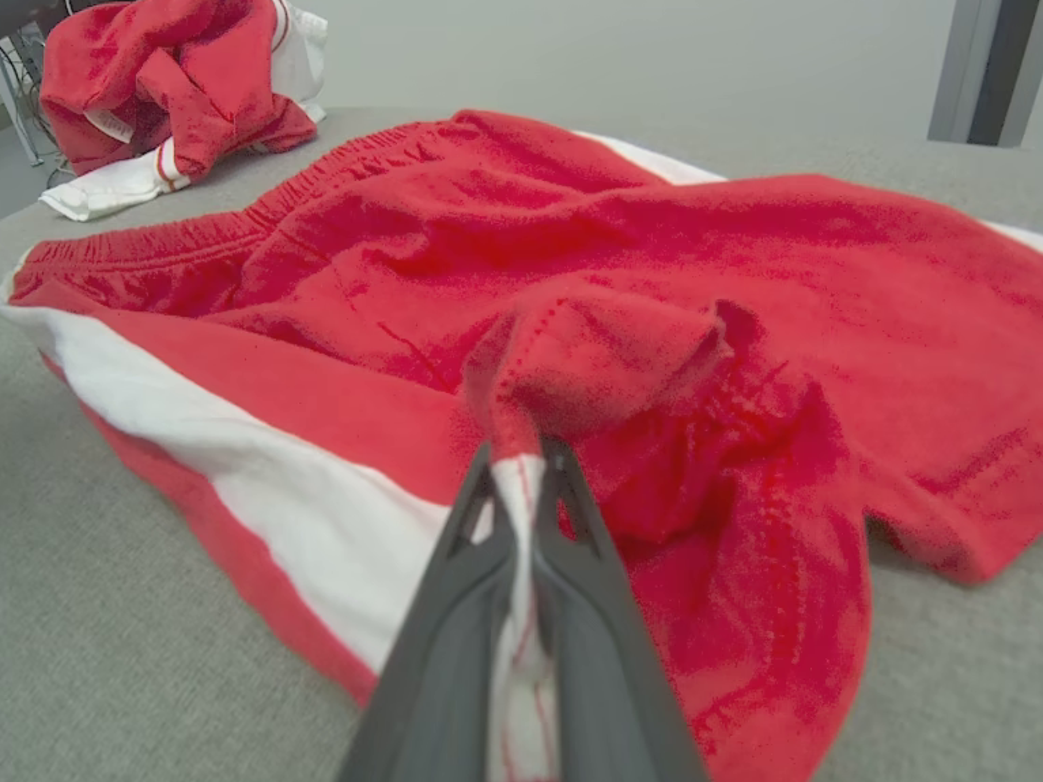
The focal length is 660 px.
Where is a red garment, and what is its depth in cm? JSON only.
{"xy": [157, 59], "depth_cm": 40.9}
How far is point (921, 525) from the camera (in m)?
0.15
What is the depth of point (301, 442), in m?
0.17
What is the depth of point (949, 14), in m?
0.54
